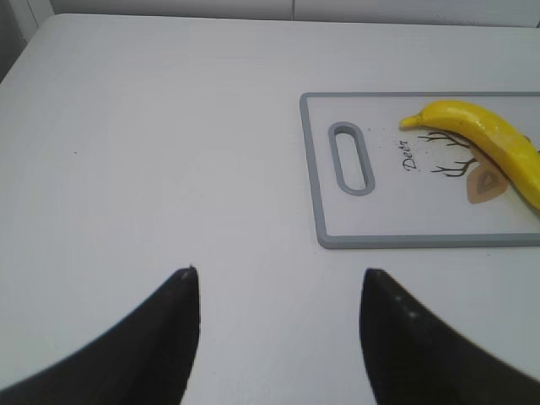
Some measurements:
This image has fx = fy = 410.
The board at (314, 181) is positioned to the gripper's right.
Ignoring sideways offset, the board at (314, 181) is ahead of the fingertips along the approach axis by 316 millimeters.
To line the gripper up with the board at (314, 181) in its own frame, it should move 41 millimeters right and 73 millimeters down.
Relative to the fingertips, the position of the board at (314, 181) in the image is higher.
